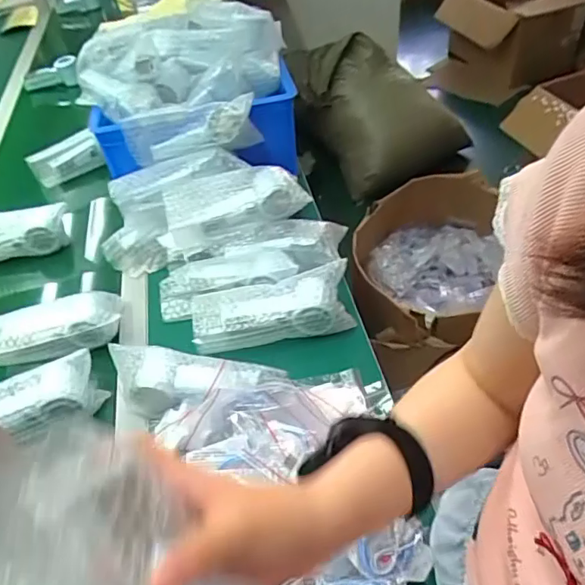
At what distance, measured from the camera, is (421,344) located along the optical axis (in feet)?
3.909

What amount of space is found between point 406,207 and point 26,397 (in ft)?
3.653

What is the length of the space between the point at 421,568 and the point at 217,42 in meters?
0.796

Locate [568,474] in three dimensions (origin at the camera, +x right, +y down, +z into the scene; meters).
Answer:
(0.122, 0.080, 0.231)

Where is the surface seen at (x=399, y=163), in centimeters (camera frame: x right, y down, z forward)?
(41.0, -49.7, 203.5)

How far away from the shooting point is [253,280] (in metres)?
0.718

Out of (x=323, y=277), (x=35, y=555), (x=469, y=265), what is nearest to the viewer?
(x=35, y=555)

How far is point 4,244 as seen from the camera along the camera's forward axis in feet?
2.822

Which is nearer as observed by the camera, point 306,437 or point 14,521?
point 14,521

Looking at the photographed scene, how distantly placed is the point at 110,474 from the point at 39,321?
21.58 inches

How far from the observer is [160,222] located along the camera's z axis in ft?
2.681

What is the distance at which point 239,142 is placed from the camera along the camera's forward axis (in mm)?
816

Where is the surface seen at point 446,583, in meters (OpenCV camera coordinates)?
(0.130, 0.246, 0.436)

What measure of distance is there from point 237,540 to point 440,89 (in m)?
2.557

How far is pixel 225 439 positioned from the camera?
1.751ft

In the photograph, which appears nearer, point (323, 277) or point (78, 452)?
point (78, 452)

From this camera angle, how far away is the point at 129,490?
23.9 cm

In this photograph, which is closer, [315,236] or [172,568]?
[172,568]

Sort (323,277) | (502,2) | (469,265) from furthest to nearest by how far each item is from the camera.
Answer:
(502,2)
(469,265)
(323,277)

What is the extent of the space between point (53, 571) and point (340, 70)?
1.857 m

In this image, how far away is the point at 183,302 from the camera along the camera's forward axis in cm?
74.7

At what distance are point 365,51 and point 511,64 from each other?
0.971 meters

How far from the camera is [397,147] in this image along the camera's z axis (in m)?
1.977
